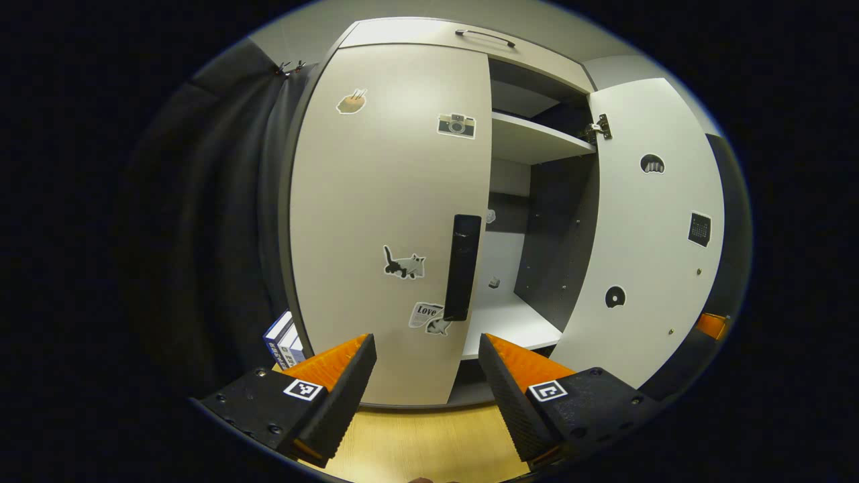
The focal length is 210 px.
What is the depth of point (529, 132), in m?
0.295
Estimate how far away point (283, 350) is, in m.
0.359
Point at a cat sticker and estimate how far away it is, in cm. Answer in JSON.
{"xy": [400, 267], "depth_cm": 25.6}
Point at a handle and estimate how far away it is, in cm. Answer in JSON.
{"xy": [466, 222], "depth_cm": 21.9}
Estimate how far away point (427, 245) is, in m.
0.254
